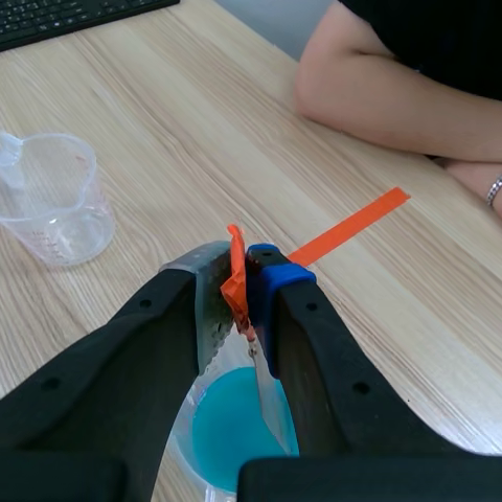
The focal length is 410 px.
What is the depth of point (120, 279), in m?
0.37
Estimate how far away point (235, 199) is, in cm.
42.5
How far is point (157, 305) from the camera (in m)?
0.09
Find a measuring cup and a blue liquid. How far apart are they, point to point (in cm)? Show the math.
Measuring cup: at (38, 185), depth ~ 36.6 cm
Blue liquid: at (230, 433), depth ~ 28.2 cm
Gap across the image ~ 26.1 cm
Depth gap = 36.6 - 28.2 = 8.4 cm
Distance = sqrt(gap across the image**2 + depth gap**2) = sqrt(26.1**2 + 8.4**2) = 27.4 cm
